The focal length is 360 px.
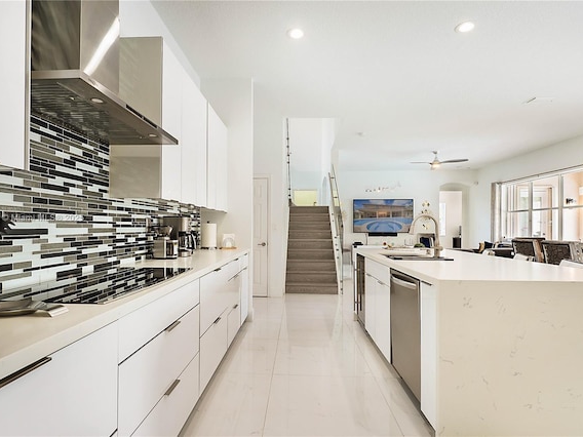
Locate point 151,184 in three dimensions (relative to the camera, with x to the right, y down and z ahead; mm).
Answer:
(-941, -231, 2370)

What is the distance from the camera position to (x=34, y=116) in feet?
5.42

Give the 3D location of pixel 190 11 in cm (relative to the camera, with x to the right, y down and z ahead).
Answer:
(-87, -179, 306)

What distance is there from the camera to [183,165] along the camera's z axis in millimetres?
2810

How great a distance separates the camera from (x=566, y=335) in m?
1.84

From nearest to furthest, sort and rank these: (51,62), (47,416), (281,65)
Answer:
1. (47,416)
2. (51,62)
3. (281,65)

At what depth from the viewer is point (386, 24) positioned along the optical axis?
3241 mm

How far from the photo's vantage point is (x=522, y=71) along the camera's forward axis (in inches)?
166

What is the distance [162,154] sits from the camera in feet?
7.90

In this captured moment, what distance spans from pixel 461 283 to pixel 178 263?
6.05 ft

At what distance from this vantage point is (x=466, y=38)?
348cm

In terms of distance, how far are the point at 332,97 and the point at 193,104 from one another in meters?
2.68

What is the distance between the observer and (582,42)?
3.57m

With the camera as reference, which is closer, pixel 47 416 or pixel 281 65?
pixel 47 416

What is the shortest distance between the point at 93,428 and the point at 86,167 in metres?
1.53

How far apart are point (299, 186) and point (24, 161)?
1284cm

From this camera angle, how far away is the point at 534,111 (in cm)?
569

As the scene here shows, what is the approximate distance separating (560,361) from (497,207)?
9.79 metres

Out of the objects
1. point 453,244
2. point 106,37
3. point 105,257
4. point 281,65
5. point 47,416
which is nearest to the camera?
point 47,416

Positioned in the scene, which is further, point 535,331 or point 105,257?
point 105,257

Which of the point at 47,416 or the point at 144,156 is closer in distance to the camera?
the point at 47,416

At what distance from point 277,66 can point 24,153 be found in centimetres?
341

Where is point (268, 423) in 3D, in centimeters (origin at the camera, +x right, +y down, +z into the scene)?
(-14, 120, 208)
